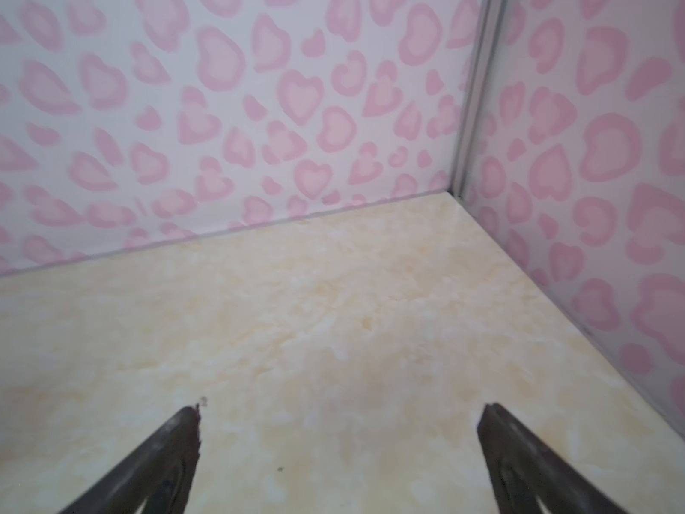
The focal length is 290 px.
<question>What's the depth of the spot at pixel (326, 204) in this frame (centimetres)? Tell me briefly.</question>
<answer>From the lens, the spot at pixel (326, 204) is about 57.9 cm away.</answer>
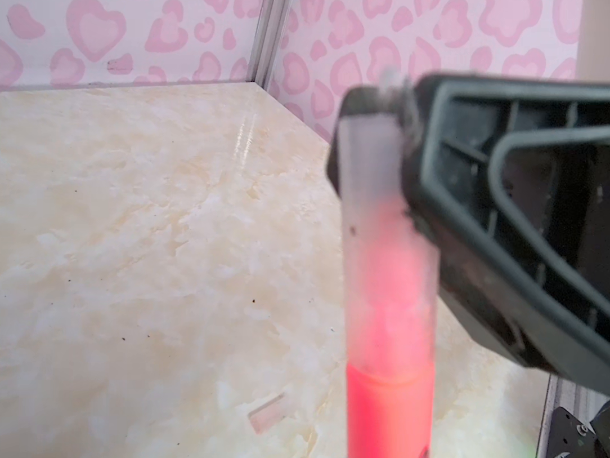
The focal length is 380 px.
<question>What's the depth of the spot at pixel (339, 34) in this frame (centimetres)? Tell me briefly.</question>
<answer>From the lens, the spot at pixel (339, 34) is about 71.6 cm away.</answer>
